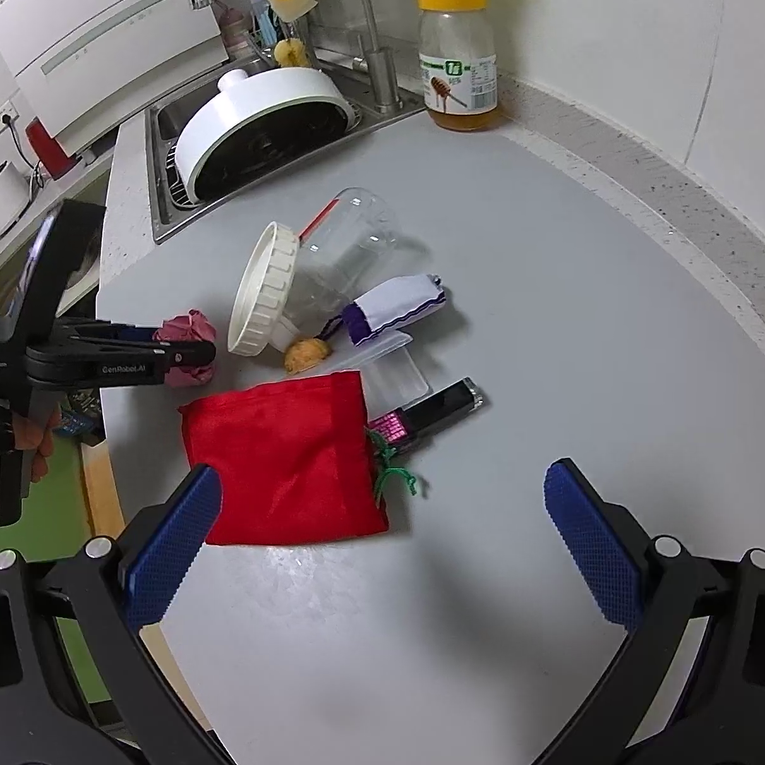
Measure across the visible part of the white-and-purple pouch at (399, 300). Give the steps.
Physical size ≈ 6.7 cm
Edge pixels: (343, 325), (440, 284)
Apparent size = √((440 - 343)² + (325 - 284)²) = 105 px
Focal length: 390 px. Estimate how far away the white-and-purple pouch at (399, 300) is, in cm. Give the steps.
Distance = focal length × physical size / apparent size = 390 × 6.7 / 105 = 24.9 cm
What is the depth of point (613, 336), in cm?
24.5
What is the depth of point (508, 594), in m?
0.18
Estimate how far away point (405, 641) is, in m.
0.18
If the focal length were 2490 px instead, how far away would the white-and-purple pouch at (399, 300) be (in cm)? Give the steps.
Distance = focal length × physical size / apparent size = 2490 × 6.7 / 105 = 158.9 cm
